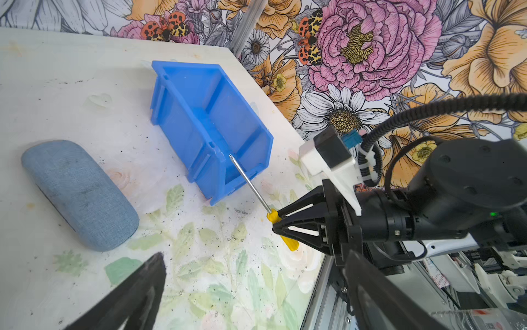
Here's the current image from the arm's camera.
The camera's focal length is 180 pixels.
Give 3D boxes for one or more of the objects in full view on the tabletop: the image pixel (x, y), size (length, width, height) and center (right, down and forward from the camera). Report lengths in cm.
1. blue plastic bin: [204, 118], [23.4, 16.0, 11.3], [-10.3, -6.3, 37.8] cm

